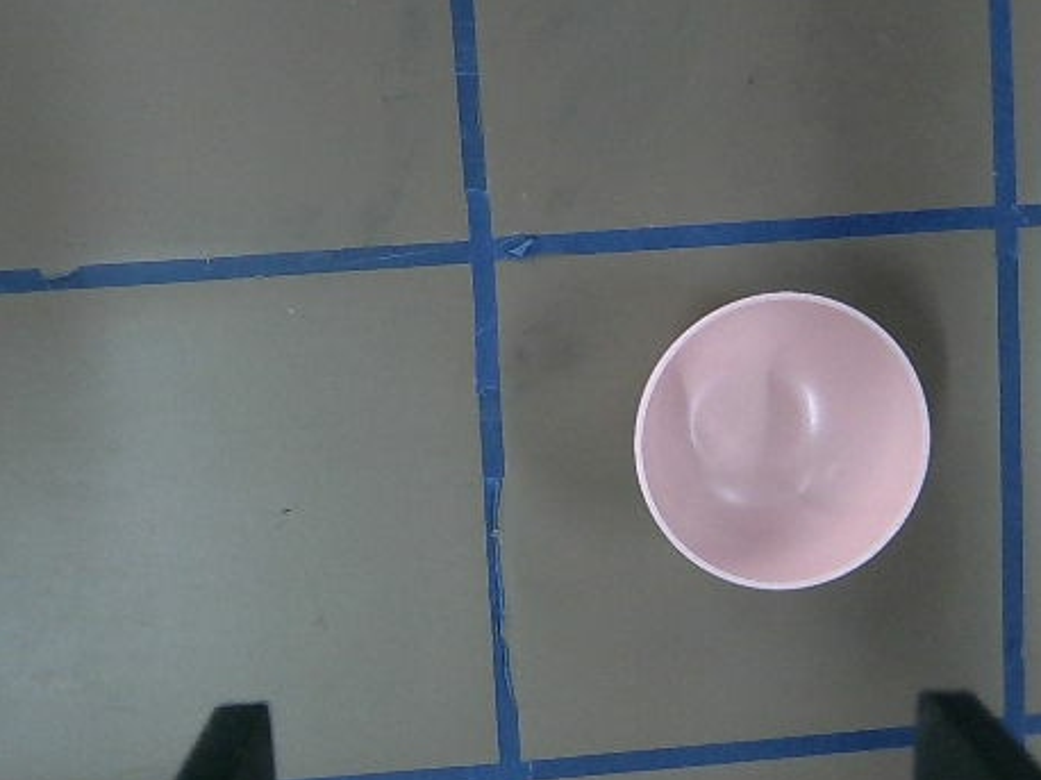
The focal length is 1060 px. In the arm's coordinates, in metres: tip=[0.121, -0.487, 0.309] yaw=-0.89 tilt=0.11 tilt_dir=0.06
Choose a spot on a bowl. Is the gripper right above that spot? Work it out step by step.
Bowl: at (785, 412)
Where the gripper would land: (501, 461)
Offset right in the image ≈ 0.126 m
Offset up in the image ≈ 0.019 m
Image right, in the arm's axes = (cos(yaw), sin(yaw)) = (cos(-0.89), sin(-0.89)) = (0.629, -0.777)
Image up, in the arm's axes = (-sin(yaw), cos(yaw)) = (0.777, 0.629)
Move = offset right × image right + offset up × image up = 0.126 × (0.629, -0.777) + 0.019 × (0.777, 0.629) = (0.094, -0.086) m
Goal = tip + move = (0.121, -0.487) + (0.094, -0.086) = (0.215, -0.573) m
Length of the move = √(0.094² + (-0.086)²) = 0.127 m
Lined up (within 0.02 m)? 0.127 ≥ 0.02, so no
